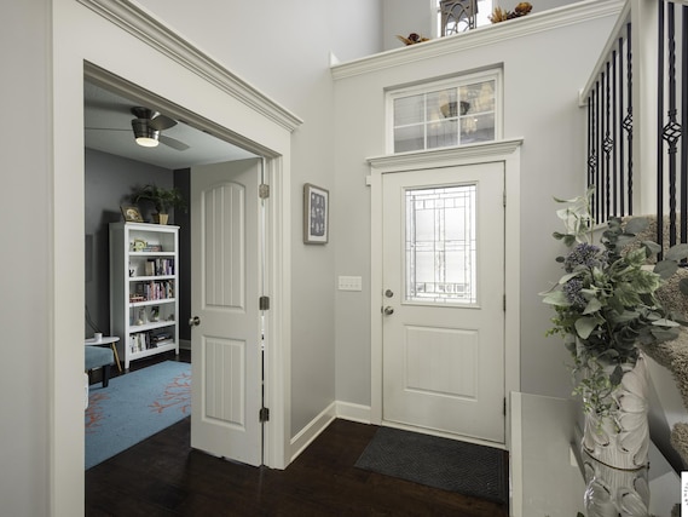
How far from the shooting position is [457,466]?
2268mm

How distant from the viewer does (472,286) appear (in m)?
2.60

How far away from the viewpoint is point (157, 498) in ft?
6.52

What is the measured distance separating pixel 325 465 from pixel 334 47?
324 cm

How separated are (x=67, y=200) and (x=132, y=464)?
206cm

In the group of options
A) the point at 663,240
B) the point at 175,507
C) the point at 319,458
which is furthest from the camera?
the point at 319,458

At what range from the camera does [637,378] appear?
0.86 meters

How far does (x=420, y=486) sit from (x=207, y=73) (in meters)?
2.52

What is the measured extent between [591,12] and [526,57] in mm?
421

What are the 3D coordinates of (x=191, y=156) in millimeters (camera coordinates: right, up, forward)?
(-2041, 1363, 4641)

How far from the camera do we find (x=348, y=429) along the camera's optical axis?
277cm

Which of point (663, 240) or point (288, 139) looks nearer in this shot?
point (663, 240)

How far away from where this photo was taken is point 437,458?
2363mm

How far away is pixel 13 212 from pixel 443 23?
3.59 m

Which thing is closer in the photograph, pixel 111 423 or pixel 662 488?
pixel 662 488

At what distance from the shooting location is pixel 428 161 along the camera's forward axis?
2677mm

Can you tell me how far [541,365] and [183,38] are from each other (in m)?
2.80

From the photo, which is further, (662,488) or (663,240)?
(663,240)

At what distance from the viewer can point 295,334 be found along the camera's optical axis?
2436mm

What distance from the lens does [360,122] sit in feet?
9.59

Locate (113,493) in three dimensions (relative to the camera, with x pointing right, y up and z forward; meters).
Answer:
(-1.35, -1.37, 2.03)

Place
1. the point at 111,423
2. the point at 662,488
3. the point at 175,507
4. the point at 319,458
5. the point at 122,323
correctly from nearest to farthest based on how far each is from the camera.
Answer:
the point at 662,488 < the point at 175,507 < the point at 319,458 < the point at 111,423 < the point at 122,323

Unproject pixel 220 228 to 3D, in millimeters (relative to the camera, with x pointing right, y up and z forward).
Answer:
(-853, 210, 2398)
